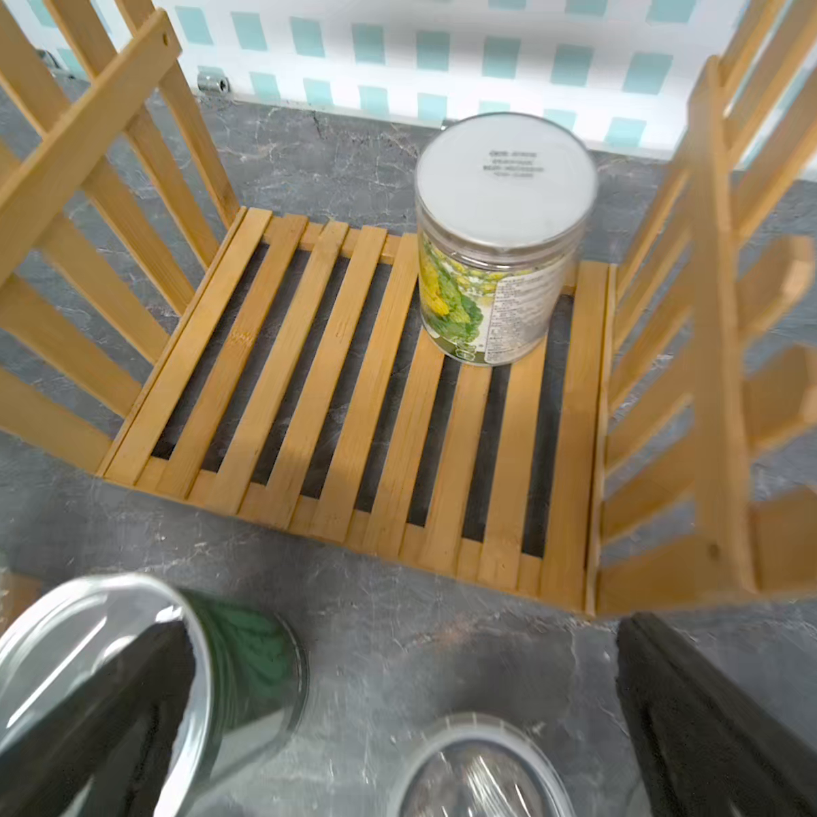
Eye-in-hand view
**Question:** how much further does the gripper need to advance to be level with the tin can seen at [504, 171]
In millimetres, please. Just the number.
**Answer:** 179

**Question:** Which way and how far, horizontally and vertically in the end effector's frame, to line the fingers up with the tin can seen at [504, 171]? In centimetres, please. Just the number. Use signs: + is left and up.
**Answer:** [-4.7, 8.0]

